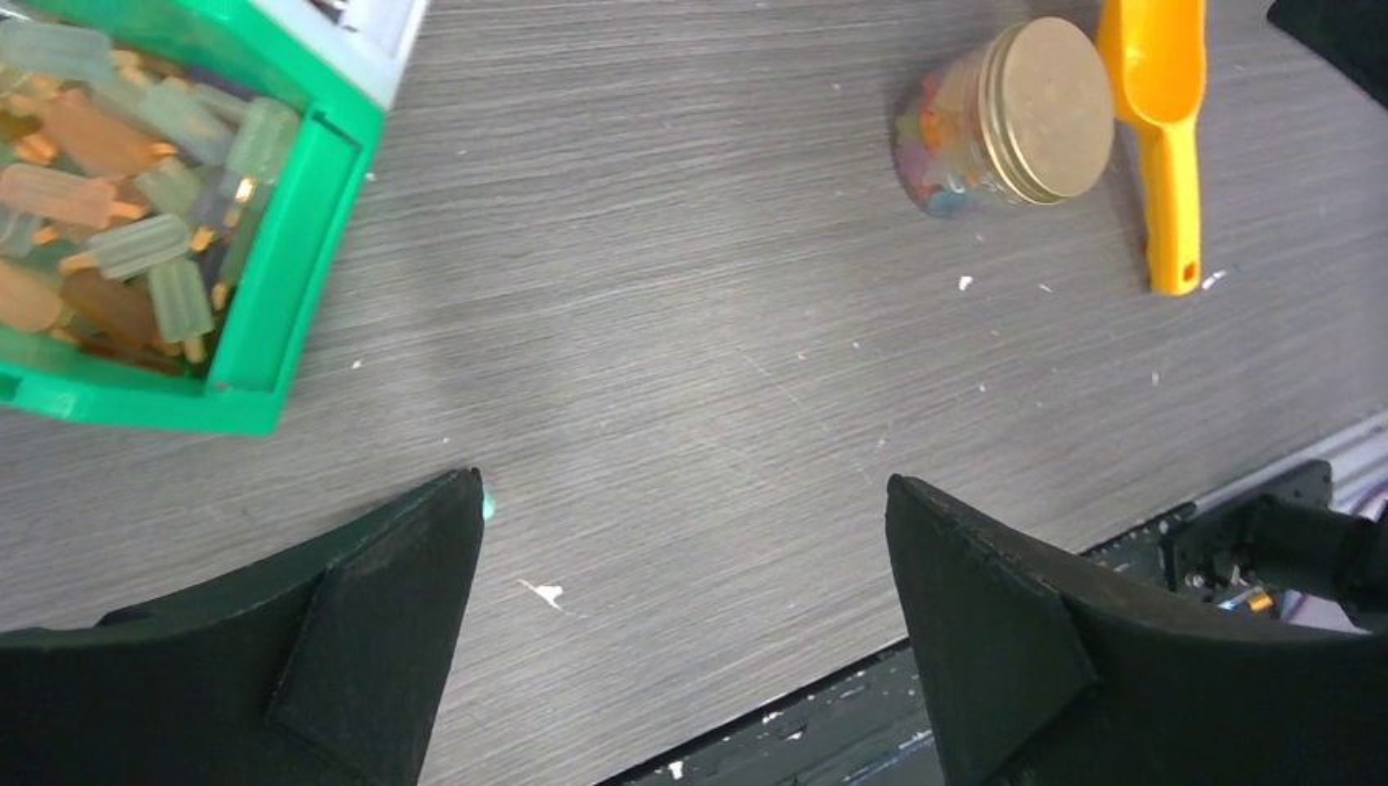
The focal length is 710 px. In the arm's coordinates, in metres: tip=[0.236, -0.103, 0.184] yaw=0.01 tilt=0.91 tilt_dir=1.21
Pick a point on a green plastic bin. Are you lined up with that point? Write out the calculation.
Green plastic bin: at (267, 318)
Spot straight below the gripper: (520, 422)
Offset right in the image: about -0.090 m
Offset up in the image: about 0.040 m
Image right, in the arm's axes = (cos(yaw), sin(yaw)) = (cos(0.01), sin(0.01)) = (1.000, 0.010)
Image up, in the arm's axes = (-sin(yaw), cos(yaw)) = (-0.010, 1.000)
Move = offset right * image right + offset up * image up = -0.090 * (1.000, 0.010) + 0.040 * (-0.010, 1.000) = (-0.090, 0.039) m
Goal = tip + move = (0.236, -0.103) + (-0.090, 0.039) = (0.146, -0.064) m
Length of the move = sqrt((-0.090)^2 + 0.039^2) = 0.098 m
Lined up (within 0.02 m)? 0.098 >= 0.02, so no
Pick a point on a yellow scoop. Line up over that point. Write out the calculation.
Yellow scoop: at (1144, 85)
Spot straight below the gripper: (520, 422)
Offset right in the image: about 0.349 m
Offset up in the image: about 0.185 m
Image right, in the arm's axes = (cos(yaw), sin(yaw)) = (cos(0.01), sin(0.01)) = (1.000, 0.010)
Image up, in the arm's axes = (-sin(yaw), cos(yaw)) = (-0.010, 1.000)
Move = offset right * image right + offset up * image up = 0.349 * (1.000, 0.010) + 0.185 * (-0.010, 1.000) = (0.347, 0.188) m
Goal = tip + move = (0.236, -0.103) + (0.347, 0.188) = (0.583, 0.085) m
Length of the move = sqrt(0.347^2 + 0.188^2) = 0.395 m
Lined up before moving (within 0.02 m)? 0.395 >= 0.02, so no
